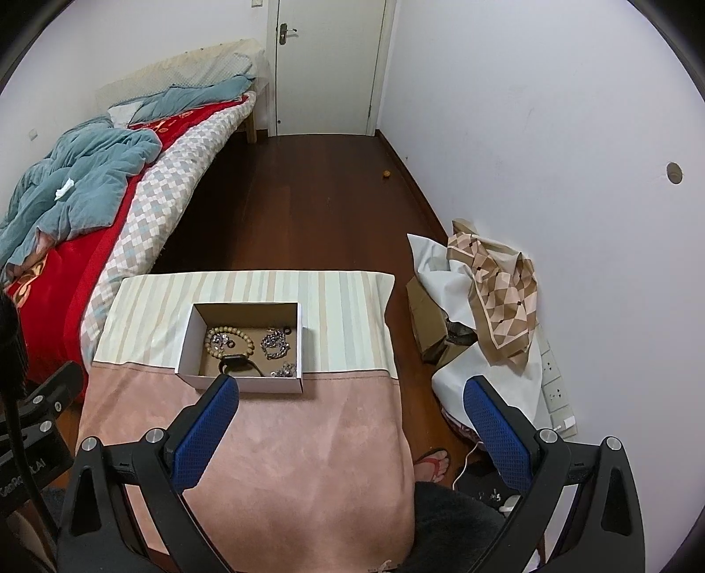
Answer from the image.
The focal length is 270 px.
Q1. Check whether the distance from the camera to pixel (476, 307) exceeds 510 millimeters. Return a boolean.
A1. true

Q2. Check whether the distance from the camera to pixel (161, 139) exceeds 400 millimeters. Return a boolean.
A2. true

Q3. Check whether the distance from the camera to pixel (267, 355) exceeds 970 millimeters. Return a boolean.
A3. false

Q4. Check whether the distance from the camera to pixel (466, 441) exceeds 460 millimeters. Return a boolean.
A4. true

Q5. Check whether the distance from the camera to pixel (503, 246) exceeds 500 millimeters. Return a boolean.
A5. true

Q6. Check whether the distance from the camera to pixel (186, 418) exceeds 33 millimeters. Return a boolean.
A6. true

